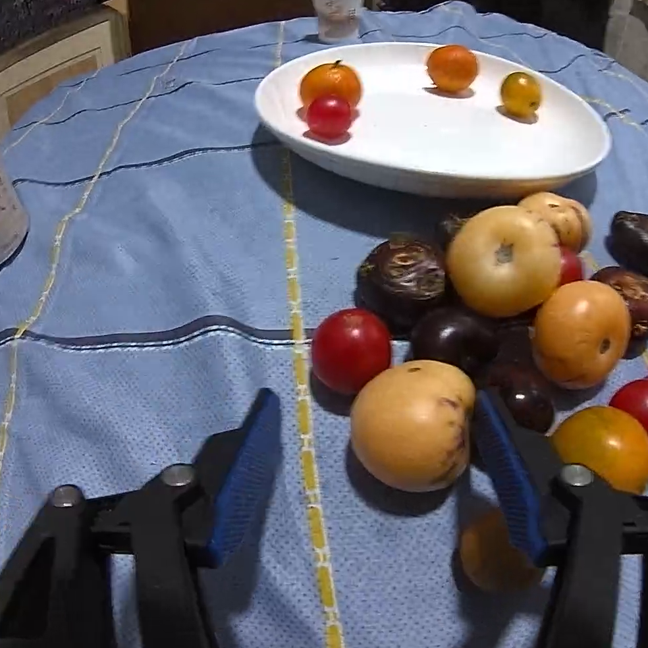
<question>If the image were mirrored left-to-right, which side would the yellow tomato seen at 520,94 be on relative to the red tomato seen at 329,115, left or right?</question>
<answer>left</answer>
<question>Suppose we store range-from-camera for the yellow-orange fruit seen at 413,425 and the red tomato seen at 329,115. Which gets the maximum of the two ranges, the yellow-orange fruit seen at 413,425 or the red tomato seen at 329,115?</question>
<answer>the red tomato</answer>
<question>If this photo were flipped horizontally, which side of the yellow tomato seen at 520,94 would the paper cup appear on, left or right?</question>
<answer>right</answer>
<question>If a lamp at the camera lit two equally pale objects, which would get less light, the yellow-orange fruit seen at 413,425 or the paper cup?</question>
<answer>the paper cup</answer>
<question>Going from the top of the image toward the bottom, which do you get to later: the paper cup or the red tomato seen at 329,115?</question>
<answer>the red tomato</answer>
